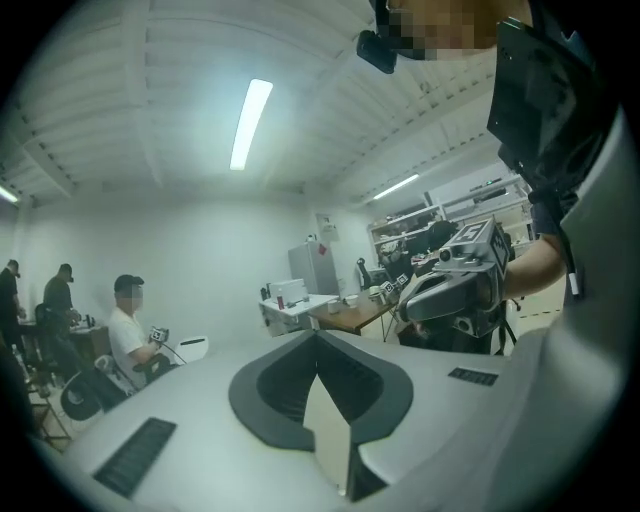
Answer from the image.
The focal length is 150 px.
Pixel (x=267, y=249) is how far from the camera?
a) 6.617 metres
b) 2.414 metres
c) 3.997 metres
b
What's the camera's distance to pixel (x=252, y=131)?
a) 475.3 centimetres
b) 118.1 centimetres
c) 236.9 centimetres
b
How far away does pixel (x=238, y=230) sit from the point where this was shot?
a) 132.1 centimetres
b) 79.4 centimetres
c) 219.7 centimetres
c
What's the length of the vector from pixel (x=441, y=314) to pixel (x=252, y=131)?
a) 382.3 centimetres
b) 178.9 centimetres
b
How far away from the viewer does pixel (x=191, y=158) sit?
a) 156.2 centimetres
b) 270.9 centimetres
a
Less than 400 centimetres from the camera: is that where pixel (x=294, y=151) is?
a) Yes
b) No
a
